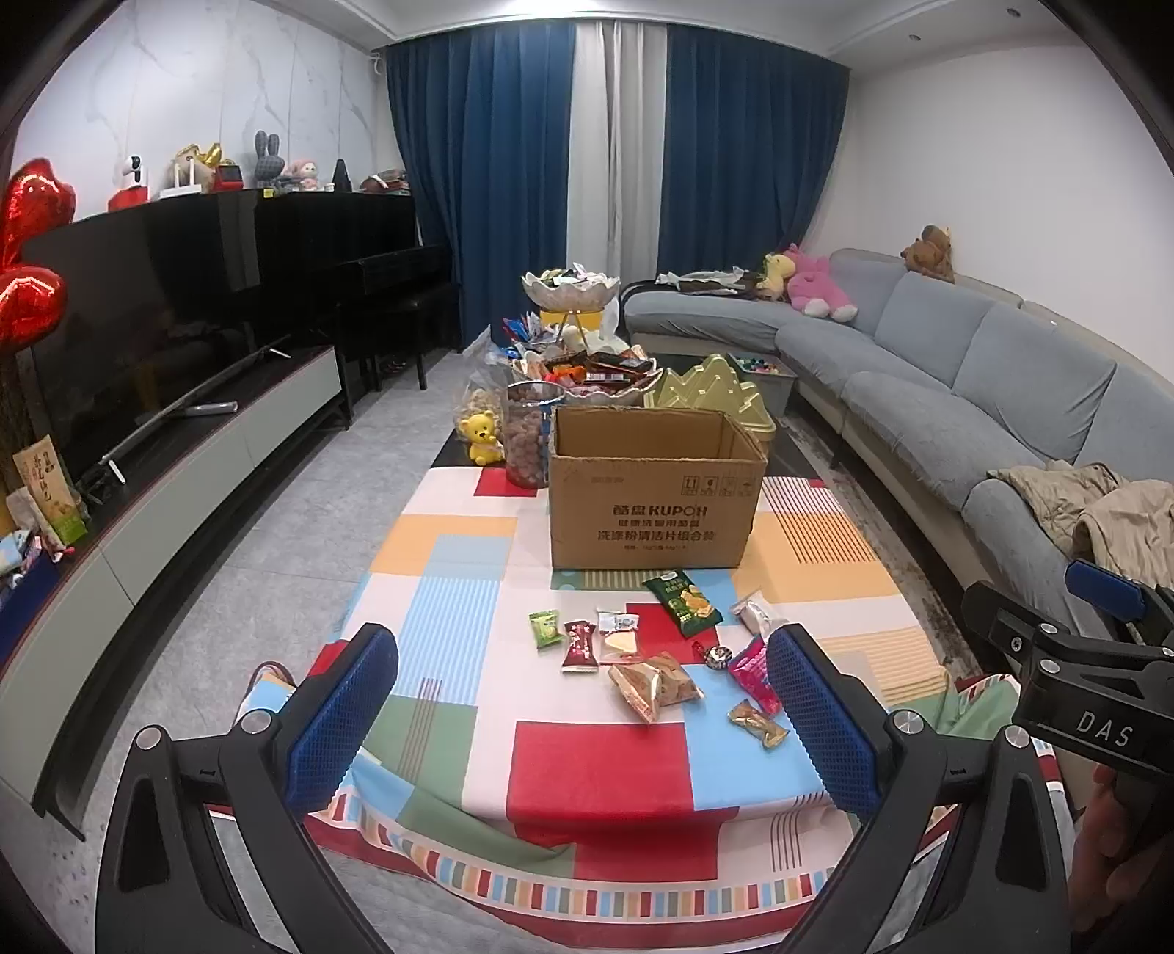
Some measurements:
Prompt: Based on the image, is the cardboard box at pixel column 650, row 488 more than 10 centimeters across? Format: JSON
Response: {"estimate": true}

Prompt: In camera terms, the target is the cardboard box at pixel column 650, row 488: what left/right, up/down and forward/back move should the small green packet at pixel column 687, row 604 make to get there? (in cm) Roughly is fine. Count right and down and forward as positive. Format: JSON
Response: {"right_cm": -4, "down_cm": -13, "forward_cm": -1}

